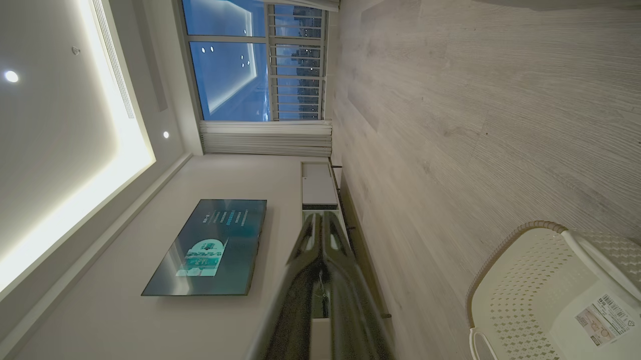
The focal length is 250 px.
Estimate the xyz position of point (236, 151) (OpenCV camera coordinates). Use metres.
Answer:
(-1.349, -0.458, 4.018)

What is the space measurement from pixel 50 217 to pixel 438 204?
301.7 centimetres

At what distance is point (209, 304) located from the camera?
1705mm

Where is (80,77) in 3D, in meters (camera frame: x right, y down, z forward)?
(-2.604, -1.125, 2.610)

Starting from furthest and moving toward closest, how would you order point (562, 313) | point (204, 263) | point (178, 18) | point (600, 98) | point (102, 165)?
1. point (178, 18)
2. point (102, 165)
3. point (204, 263)
4. point (562, 313)
5. point (600, 98)

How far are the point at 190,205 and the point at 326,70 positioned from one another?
8.853 feet

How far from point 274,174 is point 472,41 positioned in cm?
292.6

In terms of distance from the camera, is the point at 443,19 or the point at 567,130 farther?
the point at 443,19

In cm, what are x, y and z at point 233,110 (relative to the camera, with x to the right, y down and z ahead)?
(-143.0, -116.2, 412.9)

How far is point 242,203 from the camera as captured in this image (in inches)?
102.52

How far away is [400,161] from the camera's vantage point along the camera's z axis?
4.273 ft

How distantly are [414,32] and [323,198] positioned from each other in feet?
4.891

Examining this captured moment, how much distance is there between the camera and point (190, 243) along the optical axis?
209.7cm

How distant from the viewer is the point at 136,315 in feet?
5.358

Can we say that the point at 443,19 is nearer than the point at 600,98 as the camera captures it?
No

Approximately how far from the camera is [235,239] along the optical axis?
214.9cm

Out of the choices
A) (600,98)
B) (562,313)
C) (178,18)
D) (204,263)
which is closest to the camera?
(600,98)

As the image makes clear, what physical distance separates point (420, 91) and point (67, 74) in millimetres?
3430

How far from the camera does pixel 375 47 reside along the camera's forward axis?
1.724 meters

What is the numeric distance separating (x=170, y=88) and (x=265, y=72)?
4.735ft

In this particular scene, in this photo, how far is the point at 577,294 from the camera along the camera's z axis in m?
0.432

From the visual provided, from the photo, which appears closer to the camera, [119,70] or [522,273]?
[522,273]

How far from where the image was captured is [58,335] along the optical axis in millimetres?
1482
